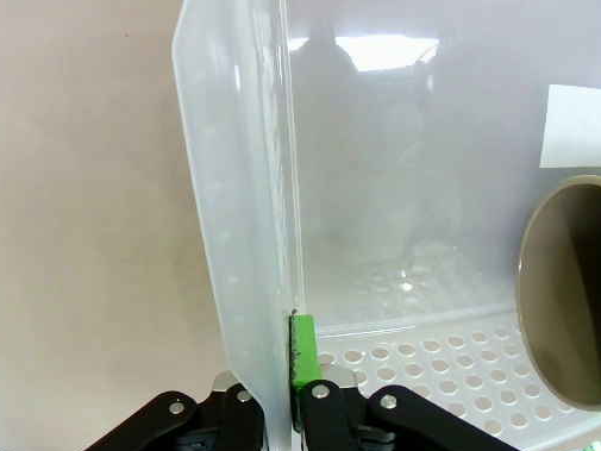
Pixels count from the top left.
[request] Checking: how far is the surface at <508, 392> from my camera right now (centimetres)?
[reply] 17.2
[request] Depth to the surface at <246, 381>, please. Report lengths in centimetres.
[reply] 9.4
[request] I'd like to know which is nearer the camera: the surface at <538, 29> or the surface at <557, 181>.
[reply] surface at <538, 29>
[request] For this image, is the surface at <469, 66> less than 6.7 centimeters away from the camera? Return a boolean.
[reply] False
